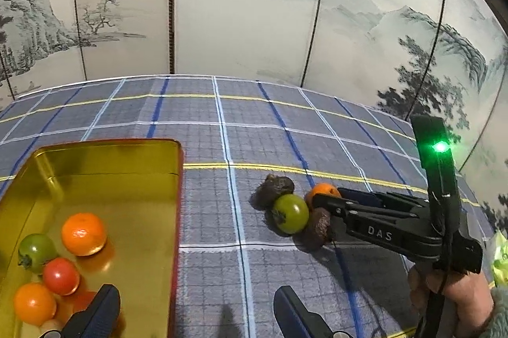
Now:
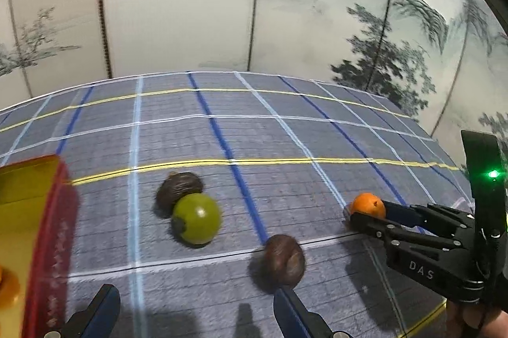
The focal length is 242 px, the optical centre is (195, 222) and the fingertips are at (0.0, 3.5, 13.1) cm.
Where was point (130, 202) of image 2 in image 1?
[231, 192]
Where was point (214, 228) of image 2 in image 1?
[304, 223]
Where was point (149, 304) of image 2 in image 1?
[254, 274]
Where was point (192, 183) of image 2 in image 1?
[288, 185]
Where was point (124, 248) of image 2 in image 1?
[231, 229]
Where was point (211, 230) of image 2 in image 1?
[302, 225]
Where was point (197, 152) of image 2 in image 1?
[279, 159]
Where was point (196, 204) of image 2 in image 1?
[293, 202]
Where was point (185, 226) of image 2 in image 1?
[285, 219]
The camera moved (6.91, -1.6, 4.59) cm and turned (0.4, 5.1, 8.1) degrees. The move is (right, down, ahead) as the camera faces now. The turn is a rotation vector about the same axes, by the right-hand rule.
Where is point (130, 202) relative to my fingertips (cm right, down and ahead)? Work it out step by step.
In image 1: (231, 192)
Lens distortion: small
Corrected for the turn = (231, 192) rotated by (-0.4, -5.1, -8.1) degrees = (205, 191)
Shift in x = 205 - 130 = 75 px
Pixels from centre = 205 - 195 = 10 px
Depth = (focal length * move right - pixels from centre * move ahead) / shift = (242 * 6.91 - 10 * 4.59) / 75 = (1672.22 - 45.9) / 75 = 1626.32 / 75 = 21.7 cm
Right of the camera ~ -6.0 cm
Down from the camera ~ -1.8 cm
Offset = (right, down, depth) - fingertips = (-6.0, -1.8, 21.7) - (0.0, 3.5, 13.1) = (-6.0, -5.3, 8.6) cm
Between the fingers? no
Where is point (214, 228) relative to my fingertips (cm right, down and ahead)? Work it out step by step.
In image 1: (304, 223)
Lens distortion: too large to triangulate
Depth ~ 16.9 cm
Right of the camera = (x - centre x) * depth / focal length = (214 - 195) * 16.9 / 242 = 1.3 cm
Down from the camera = (y - centre y) * depth / focal length = (228 - 222) * 16.9 / 242 = 0.4 cm
Offset = (right, down, depth) - fingertips = (1.3, 0.4, 16.9) - (0.0, 3.5, 13.1) = (1.3, -3.1, 3.8) cm
Between the fingers? no
